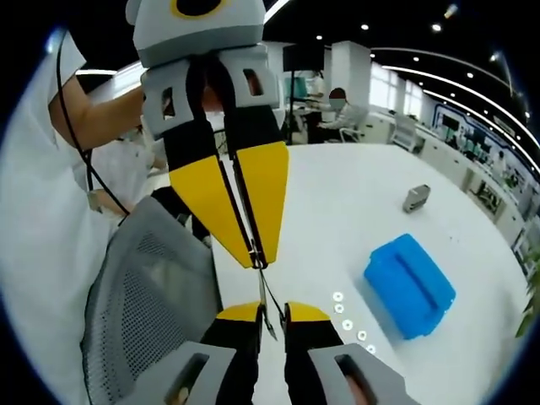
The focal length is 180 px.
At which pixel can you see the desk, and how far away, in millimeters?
(354, 212), 405 millimeters

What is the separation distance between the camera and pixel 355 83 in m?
2.889

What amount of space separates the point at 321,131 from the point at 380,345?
2.377m

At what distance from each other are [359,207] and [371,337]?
12.35 inches

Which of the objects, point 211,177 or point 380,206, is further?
point 380,206

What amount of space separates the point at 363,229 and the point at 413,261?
13.8 centimetres

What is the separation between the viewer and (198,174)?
0.066 meters

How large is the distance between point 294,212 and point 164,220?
27.5 centimetres

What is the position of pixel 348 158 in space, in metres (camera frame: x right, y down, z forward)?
(0.315, -0.241, 0.667)

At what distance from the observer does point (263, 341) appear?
202mm

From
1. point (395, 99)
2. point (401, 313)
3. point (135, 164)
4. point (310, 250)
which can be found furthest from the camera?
point (395, 99)

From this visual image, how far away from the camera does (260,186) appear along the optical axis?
6.9 cm

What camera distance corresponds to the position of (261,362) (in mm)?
178

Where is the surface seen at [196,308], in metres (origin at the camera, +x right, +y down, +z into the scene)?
(-0.112, 0.136, 0.221)

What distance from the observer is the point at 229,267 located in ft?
0.978

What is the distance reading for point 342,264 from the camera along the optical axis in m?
0.296

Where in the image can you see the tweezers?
(263,291)

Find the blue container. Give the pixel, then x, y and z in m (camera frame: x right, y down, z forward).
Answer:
(409,282), at (0.260, 0.125, 0.247)

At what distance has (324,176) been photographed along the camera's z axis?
0.539 metres

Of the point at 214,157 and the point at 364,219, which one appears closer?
the point at 214,157
